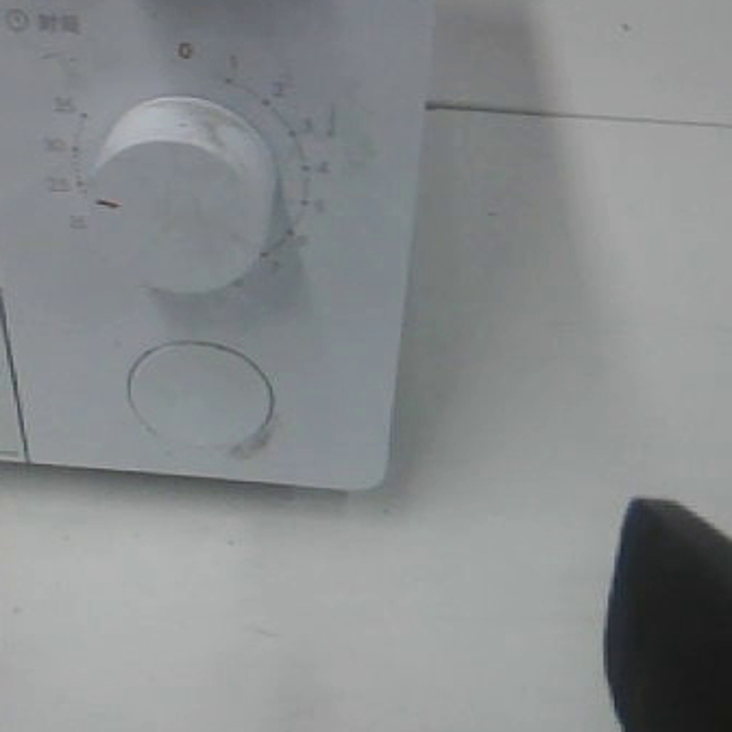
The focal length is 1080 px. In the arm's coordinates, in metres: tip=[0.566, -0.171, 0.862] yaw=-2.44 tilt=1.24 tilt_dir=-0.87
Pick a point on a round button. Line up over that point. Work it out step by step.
Round button: at (201, 397)
Where the gripper would land: below the image
Gap right in the image: about -0.020 m
Gap up in the image: about 0.114 m
Image right, in the arm's axes = (cos(yaw), sin(yaw)) = (cos(-2.44), sin(-2.44)) = (-0.764, -0.645)
Image up, in the arm's axes = (-sin(yaw), cos(yaw)) = (0.645, -0.764)
Move = gap right * image right + gap up * image up = -0.020 * (-0.764, -0.645) + 0.114 * (0.645, -0.764) = (0.089, -0.074) m
New position = tip + move = (0.566, -0.171) + (0.089, -0.074) = (0.655, -0.245) m
Distance to move = sqrt(0.089^2 + (-0.074)^2) = 0.116 m
Lined up already (within 0.02 m)? 0.116 >= 0.02, so no
